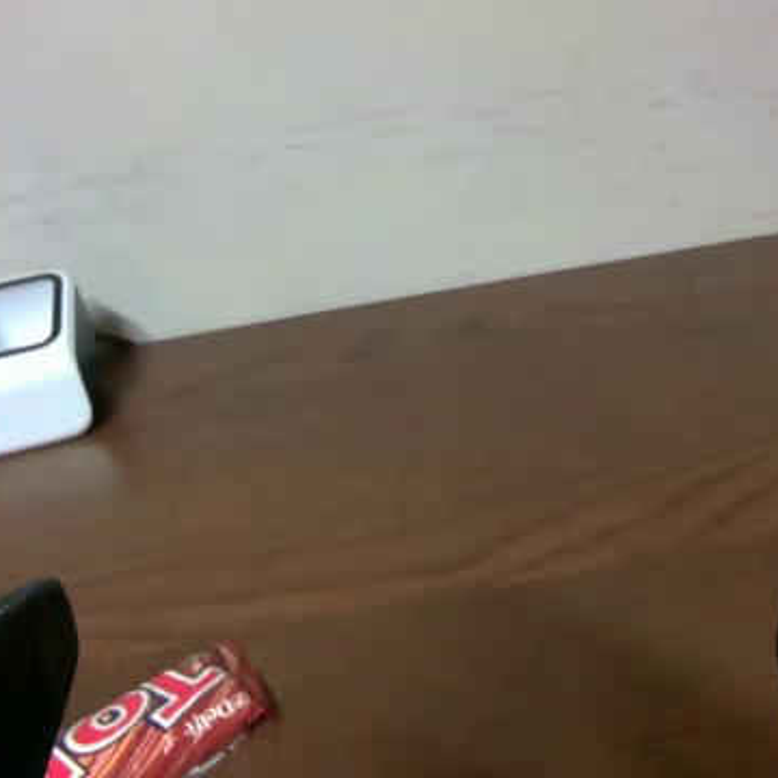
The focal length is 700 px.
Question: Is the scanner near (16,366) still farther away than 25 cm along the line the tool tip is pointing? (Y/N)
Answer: Y

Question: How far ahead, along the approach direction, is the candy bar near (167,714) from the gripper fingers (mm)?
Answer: 110

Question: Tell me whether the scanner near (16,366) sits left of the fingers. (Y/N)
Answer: Y

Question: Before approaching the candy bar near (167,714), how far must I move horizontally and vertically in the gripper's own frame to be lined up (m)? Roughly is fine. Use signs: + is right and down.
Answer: -0.09, 0.14

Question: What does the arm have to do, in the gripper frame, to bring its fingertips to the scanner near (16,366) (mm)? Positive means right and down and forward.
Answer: -263, 105, 343

